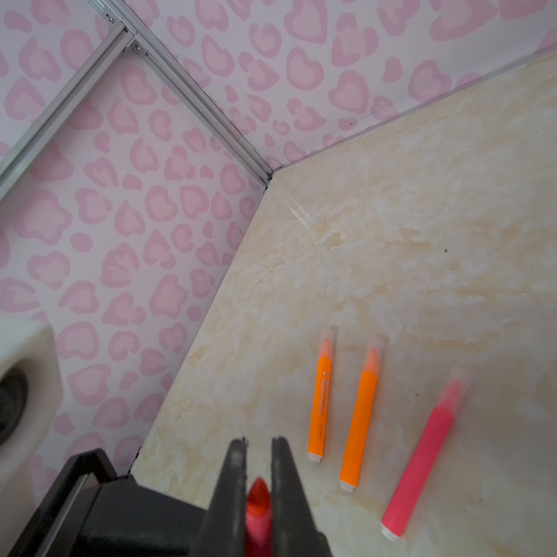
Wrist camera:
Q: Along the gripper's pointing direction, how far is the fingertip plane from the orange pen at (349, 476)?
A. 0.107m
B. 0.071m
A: A
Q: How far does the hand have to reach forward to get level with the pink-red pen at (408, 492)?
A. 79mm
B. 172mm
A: A
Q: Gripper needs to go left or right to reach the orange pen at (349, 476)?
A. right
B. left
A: A
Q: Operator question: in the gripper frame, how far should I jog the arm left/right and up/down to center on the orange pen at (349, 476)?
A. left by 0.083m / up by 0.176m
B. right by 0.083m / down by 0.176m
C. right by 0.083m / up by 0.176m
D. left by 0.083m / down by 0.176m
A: B
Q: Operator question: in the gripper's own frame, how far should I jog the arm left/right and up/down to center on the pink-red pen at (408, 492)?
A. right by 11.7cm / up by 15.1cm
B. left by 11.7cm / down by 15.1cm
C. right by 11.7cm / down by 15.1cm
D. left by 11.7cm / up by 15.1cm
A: C
